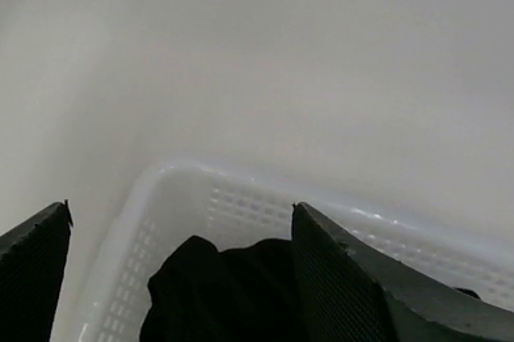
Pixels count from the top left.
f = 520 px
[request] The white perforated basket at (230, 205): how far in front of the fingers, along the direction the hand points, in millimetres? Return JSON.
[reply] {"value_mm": 131}
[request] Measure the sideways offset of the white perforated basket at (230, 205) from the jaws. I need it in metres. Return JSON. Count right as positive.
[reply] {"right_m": 0.034}
